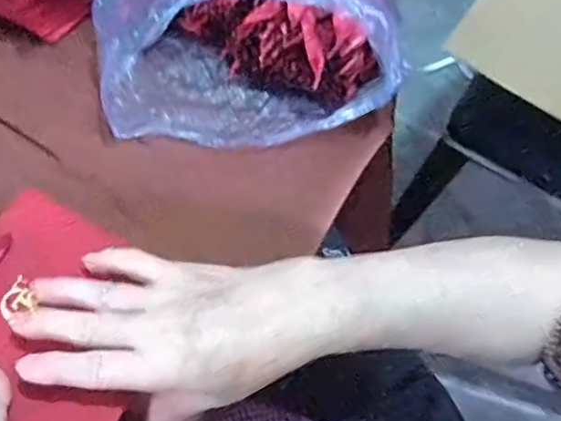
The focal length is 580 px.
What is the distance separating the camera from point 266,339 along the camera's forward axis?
12.48 inches

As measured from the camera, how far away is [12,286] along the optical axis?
0.353 meters

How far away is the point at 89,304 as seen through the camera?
0.325 meters

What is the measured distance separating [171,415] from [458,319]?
7.05 inches

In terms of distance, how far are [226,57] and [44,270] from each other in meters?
0.277

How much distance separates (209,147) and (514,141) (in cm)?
34.3

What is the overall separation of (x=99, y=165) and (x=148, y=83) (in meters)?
0.093

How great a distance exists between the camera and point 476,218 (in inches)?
41.99

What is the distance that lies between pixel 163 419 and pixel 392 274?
15.8cm

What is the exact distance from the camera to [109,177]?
48.5 centimetres

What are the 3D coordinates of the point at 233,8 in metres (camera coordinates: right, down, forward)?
(-0.043, -0.178, 0.509)

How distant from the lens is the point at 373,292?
1.119ft

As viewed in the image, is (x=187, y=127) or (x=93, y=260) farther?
(x=187, y=127)

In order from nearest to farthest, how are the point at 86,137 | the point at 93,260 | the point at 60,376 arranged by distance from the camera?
1. the point at 60,376
2. the point at 93,260
3. the point at 86,137

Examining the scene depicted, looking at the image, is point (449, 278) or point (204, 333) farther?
point (449, 278)

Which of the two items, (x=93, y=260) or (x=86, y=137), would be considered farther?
(x=86, y=137)

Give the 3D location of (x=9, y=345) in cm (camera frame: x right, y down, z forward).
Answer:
(-16.4, 8.2, 33.5)

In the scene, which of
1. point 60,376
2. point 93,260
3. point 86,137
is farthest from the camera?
point 86,137

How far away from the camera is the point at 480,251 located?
0.390 m

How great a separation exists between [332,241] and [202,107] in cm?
17.5

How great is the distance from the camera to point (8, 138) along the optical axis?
1.571 feet

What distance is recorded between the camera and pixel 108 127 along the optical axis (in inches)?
19.33

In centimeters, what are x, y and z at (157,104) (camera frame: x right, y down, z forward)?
(-11.2, -9.6, 51.4)
